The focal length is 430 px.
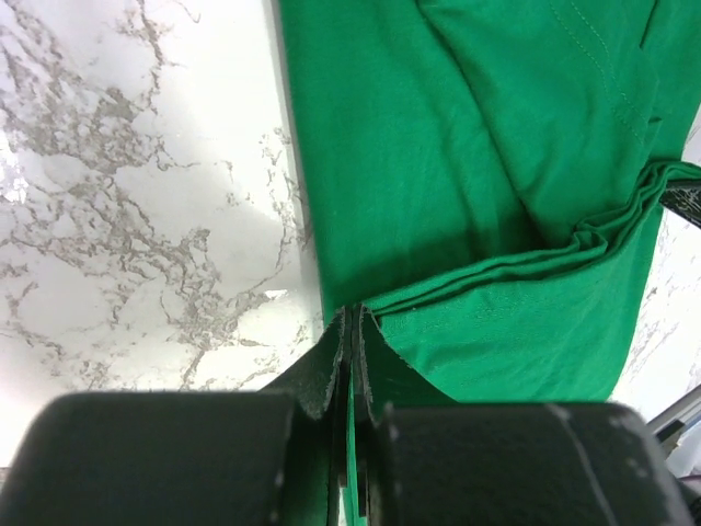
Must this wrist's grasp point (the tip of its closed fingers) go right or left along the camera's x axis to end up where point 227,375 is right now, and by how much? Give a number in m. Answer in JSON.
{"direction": "left", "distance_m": 0.046}

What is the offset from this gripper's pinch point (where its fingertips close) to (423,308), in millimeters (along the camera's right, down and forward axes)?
(29, -1, 27)

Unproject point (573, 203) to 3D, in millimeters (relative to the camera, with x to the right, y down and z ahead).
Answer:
(103, -29, 203)

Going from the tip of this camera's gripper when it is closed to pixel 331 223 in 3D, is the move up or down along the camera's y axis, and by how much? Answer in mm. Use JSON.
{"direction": "up", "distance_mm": 33}

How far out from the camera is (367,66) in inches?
5.16

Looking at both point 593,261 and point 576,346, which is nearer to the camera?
point 593,261

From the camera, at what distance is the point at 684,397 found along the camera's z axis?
525mm

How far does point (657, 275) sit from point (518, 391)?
6.20 inches

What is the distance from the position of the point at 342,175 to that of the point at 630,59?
0.493ft

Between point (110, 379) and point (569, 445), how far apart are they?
14.2 cm

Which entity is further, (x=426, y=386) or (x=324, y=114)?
(x=324, y=114)

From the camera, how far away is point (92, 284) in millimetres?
120

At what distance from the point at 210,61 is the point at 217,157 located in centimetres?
2.5

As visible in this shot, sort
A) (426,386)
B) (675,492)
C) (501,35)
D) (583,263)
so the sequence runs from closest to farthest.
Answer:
(675,492) → (426,386) → (501,35) → (583,263)

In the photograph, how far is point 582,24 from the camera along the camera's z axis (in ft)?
0.550

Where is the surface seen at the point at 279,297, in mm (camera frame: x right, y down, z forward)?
(-28, 12, 154)

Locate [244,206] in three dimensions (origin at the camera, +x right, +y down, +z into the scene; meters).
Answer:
(-0.035, -0.018, 0.132)

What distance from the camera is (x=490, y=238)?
0.623ft

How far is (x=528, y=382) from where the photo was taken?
252 mm

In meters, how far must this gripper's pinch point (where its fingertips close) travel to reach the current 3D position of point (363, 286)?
0.021

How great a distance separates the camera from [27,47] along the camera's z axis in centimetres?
9.2

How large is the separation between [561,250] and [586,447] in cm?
18.6

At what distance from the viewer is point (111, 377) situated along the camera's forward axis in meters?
0.135

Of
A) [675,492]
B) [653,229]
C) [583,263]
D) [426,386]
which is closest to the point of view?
[675,492]

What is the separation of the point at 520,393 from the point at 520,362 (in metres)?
0.034

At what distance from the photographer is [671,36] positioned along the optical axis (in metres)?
0.200

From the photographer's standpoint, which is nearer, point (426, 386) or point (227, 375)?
point (426, 386)
